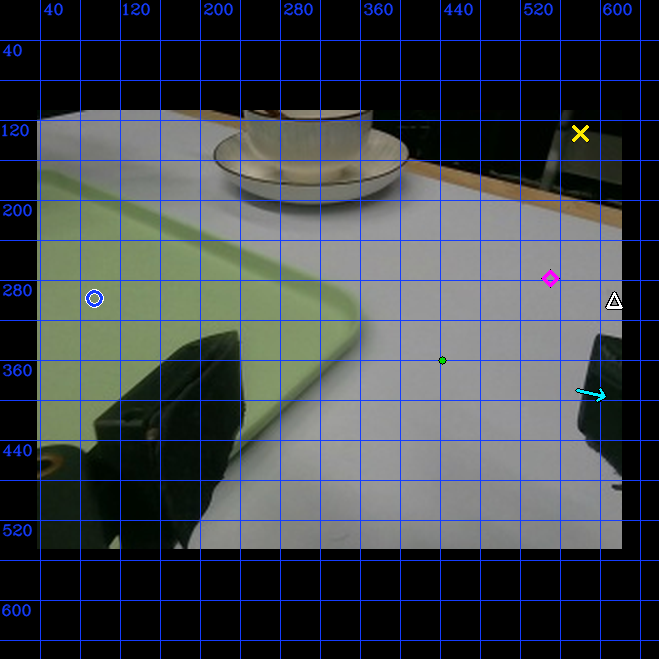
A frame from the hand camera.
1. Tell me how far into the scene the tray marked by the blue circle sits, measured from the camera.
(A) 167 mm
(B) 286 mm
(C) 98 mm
(B)
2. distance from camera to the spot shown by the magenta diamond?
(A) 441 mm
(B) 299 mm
(B)
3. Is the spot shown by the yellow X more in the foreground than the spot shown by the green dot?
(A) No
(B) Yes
(A)
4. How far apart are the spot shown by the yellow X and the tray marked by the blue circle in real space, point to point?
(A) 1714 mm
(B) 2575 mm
(A)
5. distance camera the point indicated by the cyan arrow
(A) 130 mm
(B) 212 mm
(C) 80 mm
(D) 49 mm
(C)
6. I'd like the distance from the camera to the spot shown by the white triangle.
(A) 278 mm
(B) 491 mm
(A)
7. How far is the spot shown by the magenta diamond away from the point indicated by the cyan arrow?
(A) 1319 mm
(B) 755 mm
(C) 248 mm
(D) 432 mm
(C)
